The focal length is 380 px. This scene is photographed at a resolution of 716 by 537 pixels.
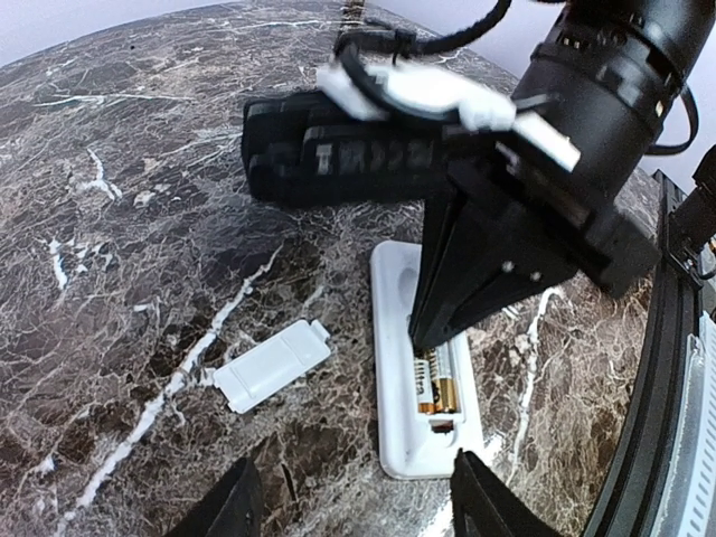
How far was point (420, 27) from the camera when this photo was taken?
0.603 metres

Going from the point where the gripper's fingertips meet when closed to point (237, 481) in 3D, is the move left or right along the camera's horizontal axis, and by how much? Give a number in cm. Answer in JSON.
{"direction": "left", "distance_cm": 2.8}

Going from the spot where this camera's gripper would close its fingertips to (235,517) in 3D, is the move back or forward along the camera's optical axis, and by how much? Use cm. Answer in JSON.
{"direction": "back", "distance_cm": 2.2}

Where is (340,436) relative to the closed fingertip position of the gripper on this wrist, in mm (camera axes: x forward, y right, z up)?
(72, -6, -22)

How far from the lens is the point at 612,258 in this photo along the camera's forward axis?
10.1cm

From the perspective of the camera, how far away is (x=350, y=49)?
0.082m

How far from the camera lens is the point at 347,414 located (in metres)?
0.172

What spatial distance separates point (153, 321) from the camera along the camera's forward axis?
0.176 metres

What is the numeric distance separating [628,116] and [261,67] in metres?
0.361

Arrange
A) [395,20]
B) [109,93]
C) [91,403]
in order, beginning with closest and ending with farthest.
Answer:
1. [91,403]
2. [109,93]
3. [395,20]

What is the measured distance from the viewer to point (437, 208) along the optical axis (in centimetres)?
14.3

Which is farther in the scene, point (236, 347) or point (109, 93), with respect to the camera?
point (109, 93)

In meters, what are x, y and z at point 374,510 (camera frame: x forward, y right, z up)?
(0.147, 0.011, -0.106)

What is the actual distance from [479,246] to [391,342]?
2.94 inches

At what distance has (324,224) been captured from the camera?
24.2 cm

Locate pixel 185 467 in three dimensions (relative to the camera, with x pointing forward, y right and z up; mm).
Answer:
(140, -70, -84)

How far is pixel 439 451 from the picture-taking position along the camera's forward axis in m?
0.155

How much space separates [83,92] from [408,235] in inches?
13.12

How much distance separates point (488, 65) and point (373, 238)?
490 mm

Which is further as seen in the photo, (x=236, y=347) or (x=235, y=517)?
(x=236, y=347)

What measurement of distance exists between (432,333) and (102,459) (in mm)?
159

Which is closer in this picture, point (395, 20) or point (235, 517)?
point (235, 517)

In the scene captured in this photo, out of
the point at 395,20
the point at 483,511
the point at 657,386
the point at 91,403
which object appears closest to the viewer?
the point at 483,511

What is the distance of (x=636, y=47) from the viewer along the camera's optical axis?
85 millimetres

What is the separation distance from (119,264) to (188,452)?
0.112 m

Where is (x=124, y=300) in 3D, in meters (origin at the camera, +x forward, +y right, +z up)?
(0.179, -0.118, -0.016)

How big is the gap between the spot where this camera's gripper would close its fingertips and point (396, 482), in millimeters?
79
